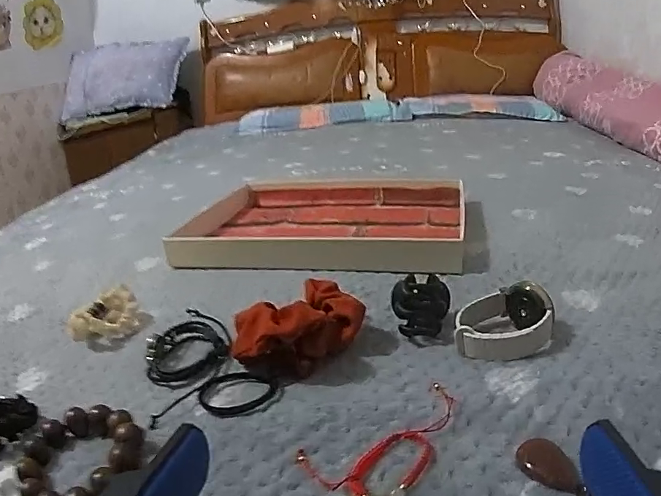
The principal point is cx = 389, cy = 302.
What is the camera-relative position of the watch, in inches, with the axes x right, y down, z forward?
(3.5, 0.9, 13.9)
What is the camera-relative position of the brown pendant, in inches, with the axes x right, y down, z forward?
(3.0, 3.4, 8.0)
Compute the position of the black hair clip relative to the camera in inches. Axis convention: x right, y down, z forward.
(0.8, 0.4, 12.9)
